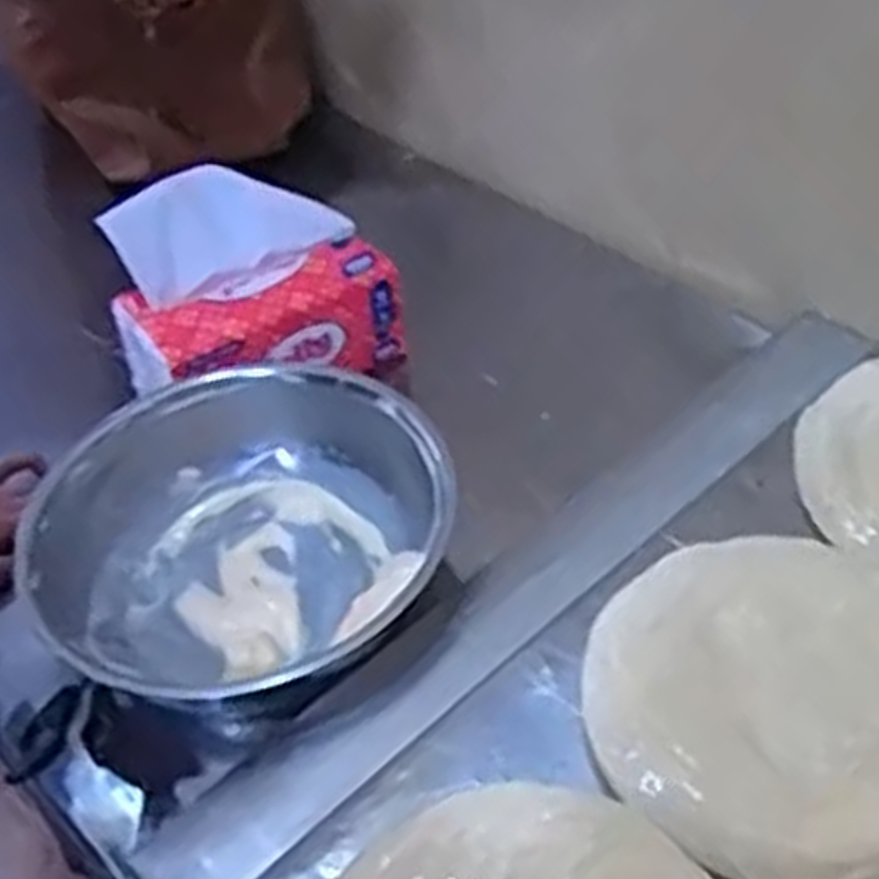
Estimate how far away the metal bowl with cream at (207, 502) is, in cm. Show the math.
Opposite edges: (18, 535), (451, 535)
True span ≈ 27.9 cm
Apparent span = 451 - 18 = 433 px
Focal length ≈ 1350 px
Depth = focal length × true span / apparent span = 1350 × 27.9 / 433 = 87.0 cm
